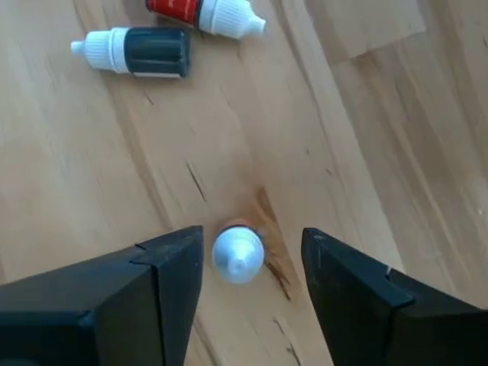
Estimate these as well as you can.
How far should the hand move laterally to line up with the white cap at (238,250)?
0.6 cm to the left
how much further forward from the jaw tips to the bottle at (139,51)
3.7 cm
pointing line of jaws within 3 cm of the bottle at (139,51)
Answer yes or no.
no
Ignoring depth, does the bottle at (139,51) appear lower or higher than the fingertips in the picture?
higher
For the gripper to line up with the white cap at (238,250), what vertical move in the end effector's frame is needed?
0.8 cm down
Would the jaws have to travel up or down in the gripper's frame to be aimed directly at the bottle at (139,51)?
up
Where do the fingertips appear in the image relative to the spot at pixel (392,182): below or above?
below
